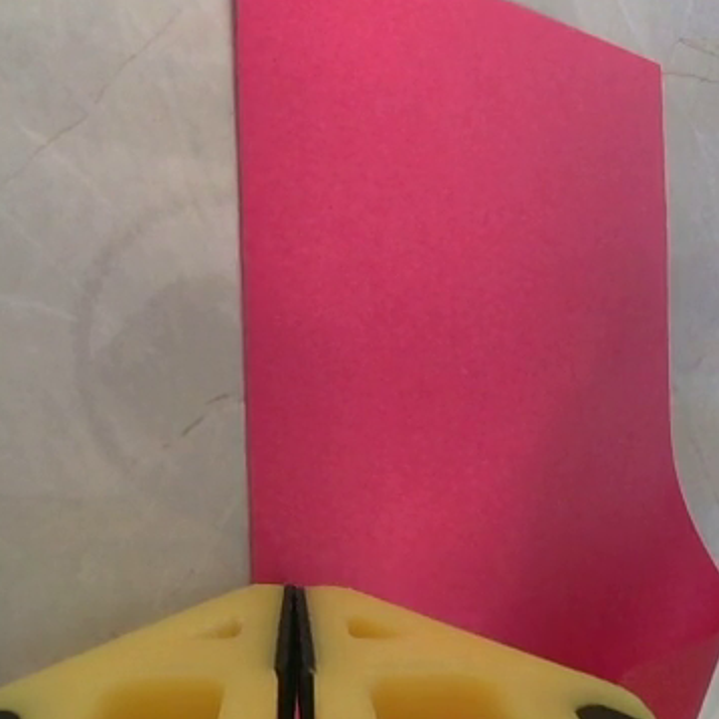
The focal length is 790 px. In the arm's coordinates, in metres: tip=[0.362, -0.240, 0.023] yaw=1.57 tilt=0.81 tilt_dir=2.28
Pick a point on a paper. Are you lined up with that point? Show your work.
Paper: at (462, 305)
Going straight down, the gripper lands at: (275, 617)
Error right in the picture ≈ 0.033 m
Error up in the picture ≈ 0.039 m
Picture right, in the arm's axes = (cos(yaw), sin(yaw)) = (cos(1.57), sin(1.57)) = (0.001, 1.000)
Picture up, in the arm's axes = (-sin(yaw), cos(yaw)) = (-1.000, 0.001)
Move = error right · picture right + error up · picture up = 0.033 · (0.001, 1.000) + 0.039 · (-1.000, 0.001) = (-0.039, 0.033) m
New position = tip + move = (0.362, -0.240) + (-0.039, 0.033) = (0.323, -0.207) m
Distance to move = √((-0.039)² + 0.033²) = 0.051 m
Lined up (within 0.02 m)? 0.051 ≥ 0.02, so no
